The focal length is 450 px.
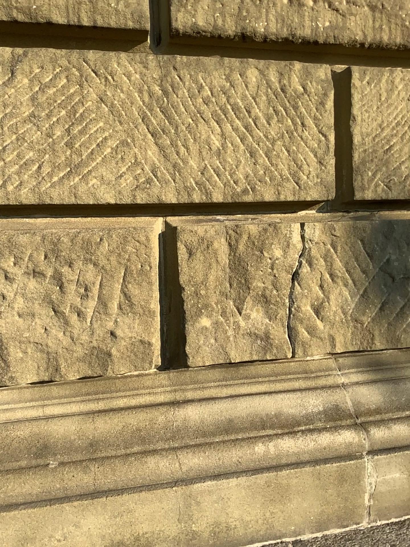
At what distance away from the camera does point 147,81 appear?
135 centimetres

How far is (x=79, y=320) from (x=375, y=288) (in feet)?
3.20

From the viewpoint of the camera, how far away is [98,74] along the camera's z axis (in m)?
1.31

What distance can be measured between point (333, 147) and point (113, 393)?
110 cm

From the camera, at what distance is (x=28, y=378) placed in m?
1.31

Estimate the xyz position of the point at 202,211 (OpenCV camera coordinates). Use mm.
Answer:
(-4, -187, 1518)

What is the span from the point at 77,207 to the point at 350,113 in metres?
0.96

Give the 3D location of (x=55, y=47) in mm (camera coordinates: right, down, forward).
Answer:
(-432, -641, 1319)

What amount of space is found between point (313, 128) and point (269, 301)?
1.91ft

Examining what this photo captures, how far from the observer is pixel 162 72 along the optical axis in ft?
4.45

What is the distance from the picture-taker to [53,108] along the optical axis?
1285mm

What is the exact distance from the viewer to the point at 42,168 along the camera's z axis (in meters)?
1.29

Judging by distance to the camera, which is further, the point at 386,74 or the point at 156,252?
the point at 386,74

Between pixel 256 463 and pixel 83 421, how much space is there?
534 mm

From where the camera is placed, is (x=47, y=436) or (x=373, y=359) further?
(x=373, y=359)

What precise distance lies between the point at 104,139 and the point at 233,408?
36.3 inches

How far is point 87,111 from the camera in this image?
1308 mm

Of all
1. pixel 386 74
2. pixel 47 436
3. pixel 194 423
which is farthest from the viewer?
pixel 386 74

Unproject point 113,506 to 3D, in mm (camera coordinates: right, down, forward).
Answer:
(-254, 666, 1265)

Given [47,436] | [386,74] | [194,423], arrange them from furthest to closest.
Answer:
[386,74], [194,423], [47,436]

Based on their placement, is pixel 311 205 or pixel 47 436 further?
pixel 311 205

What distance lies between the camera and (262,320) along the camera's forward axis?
146 centimetres

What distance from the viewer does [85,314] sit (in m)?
1.33
